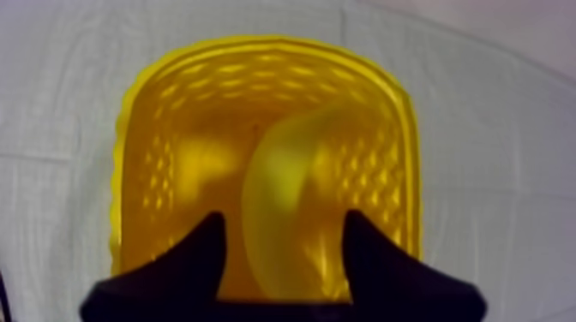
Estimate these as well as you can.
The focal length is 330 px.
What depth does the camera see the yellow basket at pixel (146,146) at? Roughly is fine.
Looks like 18 centimetres.

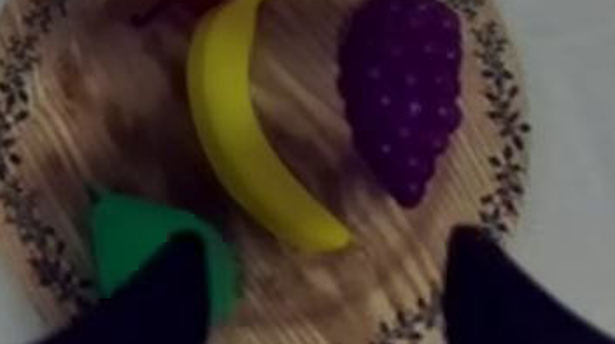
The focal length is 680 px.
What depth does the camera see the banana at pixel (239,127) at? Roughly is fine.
Looks like 32 centimetres.

